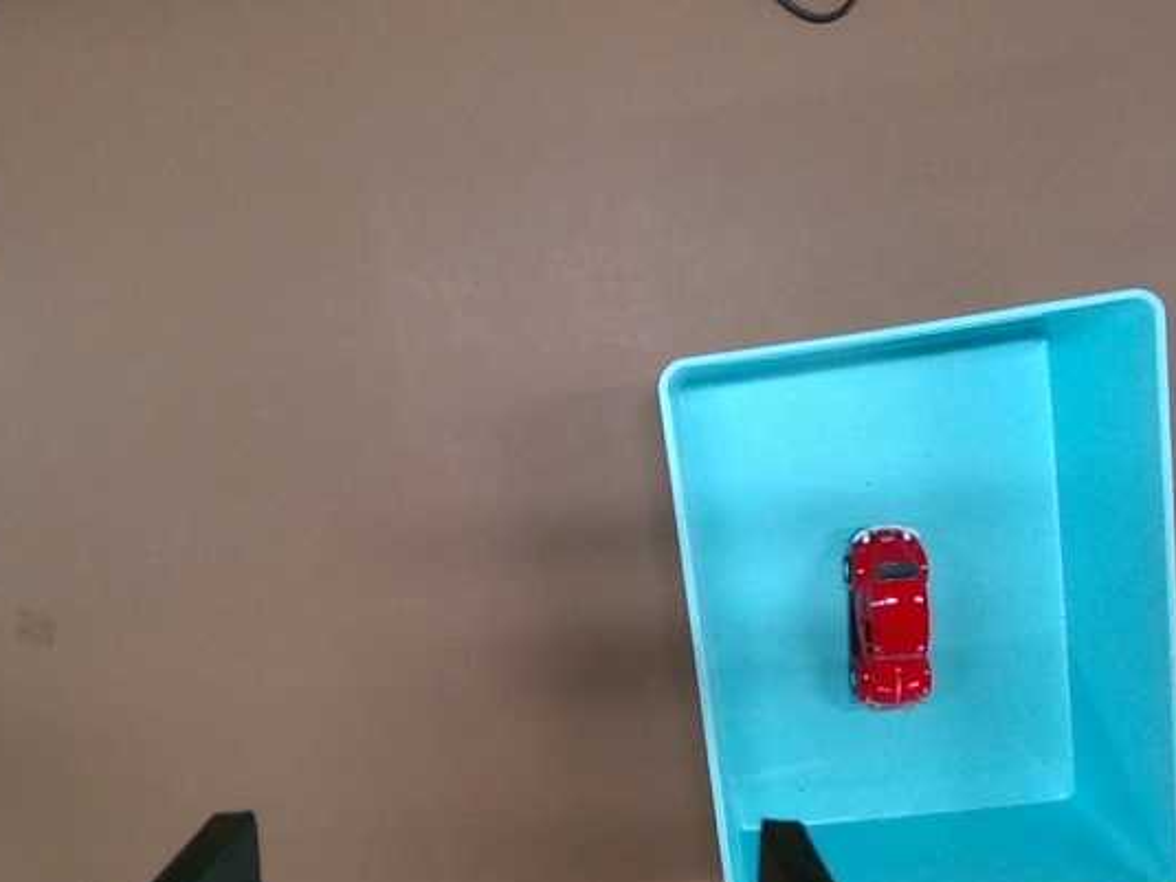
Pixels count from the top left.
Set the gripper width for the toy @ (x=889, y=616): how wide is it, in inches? From the image, the width of the toy @ (x=889, y=616) is estimated at 1.8 inches.
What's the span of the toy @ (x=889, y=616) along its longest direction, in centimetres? In the real world, the longest dimension of the toy @ (x=889, y=616) is about 10.7 centimetres.
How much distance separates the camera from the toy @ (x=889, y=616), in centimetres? The toy @ (x=889, y=616) is at a depth of 49.5 centimetres.
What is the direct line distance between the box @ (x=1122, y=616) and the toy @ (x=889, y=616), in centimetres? The actual distance between the box @ (x=1122, y=616) and the toy @ (x=889, y=616) is close to 12.0 centimetres.
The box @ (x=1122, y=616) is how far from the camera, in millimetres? From where the picture was taken, the box @ (x=1122, y=616) is about 459 millimetres away.
